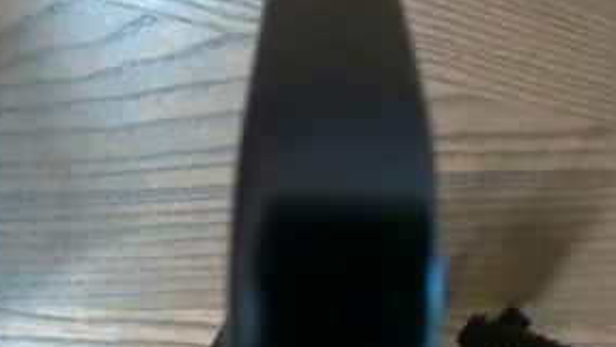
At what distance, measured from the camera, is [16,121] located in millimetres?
247

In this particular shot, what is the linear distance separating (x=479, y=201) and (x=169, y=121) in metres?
0.174

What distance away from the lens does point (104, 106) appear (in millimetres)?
260

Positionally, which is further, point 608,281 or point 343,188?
point 608,281

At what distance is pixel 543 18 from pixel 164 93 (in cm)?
19.7

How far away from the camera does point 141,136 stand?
271 millimetres

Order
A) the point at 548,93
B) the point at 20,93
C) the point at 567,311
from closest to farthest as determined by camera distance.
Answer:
the point at 20,93, the point at 548,93, the point at 567,311

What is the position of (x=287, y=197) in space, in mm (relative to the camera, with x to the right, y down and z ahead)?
(-2, 2, 51)

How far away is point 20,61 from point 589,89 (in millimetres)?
289

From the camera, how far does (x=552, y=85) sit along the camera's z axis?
366 mm

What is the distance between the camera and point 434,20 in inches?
12.50

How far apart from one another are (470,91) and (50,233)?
0.202 meters

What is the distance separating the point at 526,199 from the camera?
0.384 m

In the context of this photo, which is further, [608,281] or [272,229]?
[608,281]

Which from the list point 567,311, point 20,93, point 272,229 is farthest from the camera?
point 567,311

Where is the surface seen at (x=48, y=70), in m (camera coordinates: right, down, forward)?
(-0.094, -0.037, 0.246)

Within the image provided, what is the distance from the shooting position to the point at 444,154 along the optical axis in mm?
346

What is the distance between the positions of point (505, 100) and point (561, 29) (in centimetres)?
4.8

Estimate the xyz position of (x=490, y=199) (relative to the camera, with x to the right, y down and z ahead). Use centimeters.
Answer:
(9.4, 1.3, 37.1)

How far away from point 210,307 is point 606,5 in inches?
9.98

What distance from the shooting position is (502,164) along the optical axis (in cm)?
36.7

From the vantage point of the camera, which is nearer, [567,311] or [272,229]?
[272,229]

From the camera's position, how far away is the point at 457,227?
0.366m
